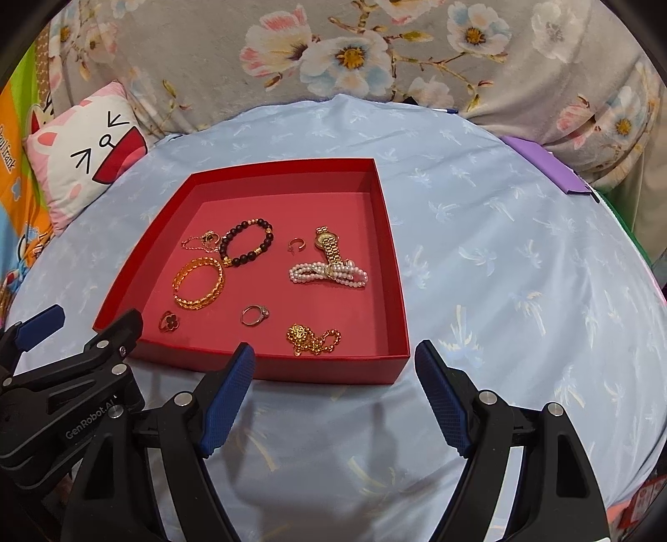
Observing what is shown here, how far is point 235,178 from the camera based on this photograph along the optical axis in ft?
0.993

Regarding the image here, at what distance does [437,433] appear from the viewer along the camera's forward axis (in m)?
0.143

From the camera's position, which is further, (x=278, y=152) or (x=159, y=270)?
(x=278, y=152)

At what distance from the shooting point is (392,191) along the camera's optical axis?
1.053ft

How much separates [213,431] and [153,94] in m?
0.823

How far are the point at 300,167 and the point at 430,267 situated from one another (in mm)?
194

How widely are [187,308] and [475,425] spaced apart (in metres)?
0.235

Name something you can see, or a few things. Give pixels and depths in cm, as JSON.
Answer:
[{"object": "tray", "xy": [333, 222], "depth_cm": 28.2}]

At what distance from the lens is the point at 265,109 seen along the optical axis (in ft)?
1.788

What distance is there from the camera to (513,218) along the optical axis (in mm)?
288

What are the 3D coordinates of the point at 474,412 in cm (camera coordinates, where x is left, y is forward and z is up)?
(-4.4, 6.6, -4.2)

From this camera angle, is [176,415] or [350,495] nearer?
[176,415]

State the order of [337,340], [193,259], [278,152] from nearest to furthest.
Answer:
[337,340] → [193,259] → [278,152]

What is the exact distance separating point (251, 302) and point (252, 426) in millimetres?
105

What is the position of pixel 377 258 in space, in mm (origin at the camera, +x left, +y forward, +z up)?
(-41, 245, 21)

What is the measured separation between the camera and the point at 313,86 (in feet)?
1.683

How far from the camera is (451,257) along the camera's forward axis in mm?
244

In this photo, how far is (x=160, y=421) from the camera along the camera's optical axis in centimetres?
5.7
